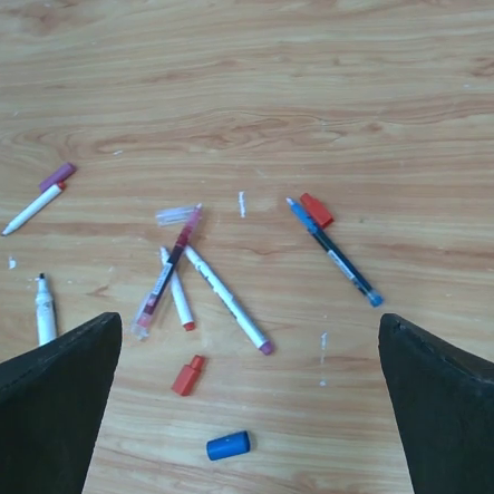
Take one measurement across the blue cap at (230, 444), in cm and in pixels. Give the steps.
True span: about 3.4 cm
Edges: (206, 451), (250, 440)
Span in the image = sqrt((250 - 206)^2 + (451 - 440)^2) = 45 px
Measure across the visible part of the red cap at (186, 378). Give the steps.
True span: about 3.3 cm
Edges: (179, 393), (198, 356)
Span in the image = sqrt((198 - 179)^2 + (393 - 356)^2) = 42 px
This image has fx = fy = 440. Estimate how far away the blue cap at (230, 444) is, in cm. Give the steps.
Distance from the camera = focal length * true span / span in the image = 440 * 3.4 / 45 = 33.2 cm
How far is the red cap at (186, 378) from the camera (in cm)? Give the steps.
Distance from the camera = focal length * true span / span in the image = 440 * 3.3 / 42 = 34.6 cm
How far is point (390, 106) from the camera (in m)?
0.384
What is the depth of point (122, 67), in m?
0.487
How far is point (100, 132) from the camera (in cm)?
46.8
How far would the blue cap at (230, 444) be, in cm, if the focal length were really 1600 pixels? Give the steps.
Distance from the camera = focal length * true span / span in the image = 1600 * 3.4 / 45 = 120.9 cm
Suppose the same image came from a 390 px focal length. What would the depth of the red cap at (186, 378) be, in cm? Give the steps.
Distance from the camera = focal length * true span / span in the image = 390 * 3.3 / 42 = 30.6 cm
